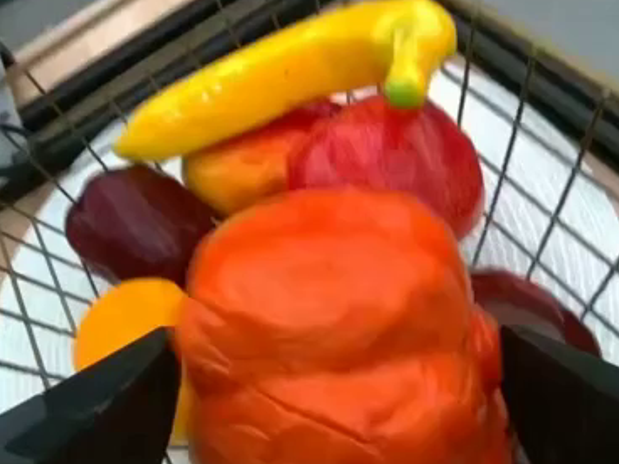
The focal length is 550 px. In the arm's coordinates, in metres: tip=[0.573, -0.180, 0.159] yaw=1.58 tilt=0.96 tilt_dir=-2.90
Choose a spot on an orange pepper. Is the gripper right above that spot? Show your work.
Orange pepper: at (332, 367)
Where the gripper would land: (337, 346)
Gap right in the picture ≈ 0.003 m
Gap up in the picture ≈ -0.011 m
Picture right, in the arm's axes = (cos(yaw), sin(yaw)) = (cos(1.58), sin(1.58)) = (-0.009, 1.000)
Picture up, in the arm's axes = (-sin(yaw), cos(yaw)) = (-1.000, -0.009)
Move = gap right × picture right + gap up × picture up = 0.003 × (-0.009, 1.000) + (-0.011) × (-1.000, -0.009) = (0.011, 0.003) m
Goal = tip + move = (0.573, -0.180) + (0.011, 0.003) = (0.584, -0.177) m
Length of the move = √(0.011² + 0.003²) = 0.011 m
Lined up (within 0.02 m)? 0.011 < 0.02, so yes
